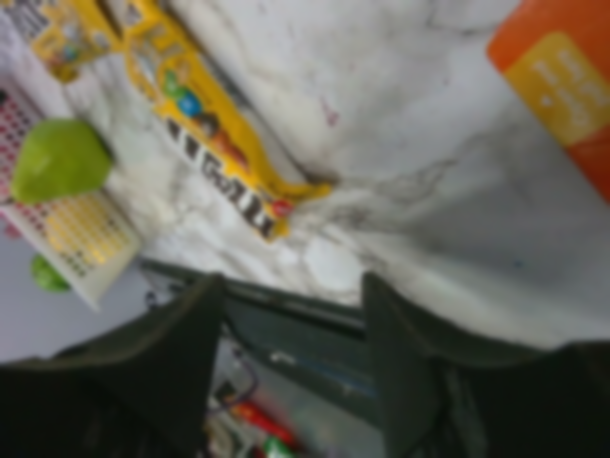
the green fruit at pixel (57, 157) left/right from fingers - 21.7 centimeters left.
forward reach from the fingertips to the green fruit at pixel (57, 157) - 18.5 centimeters.
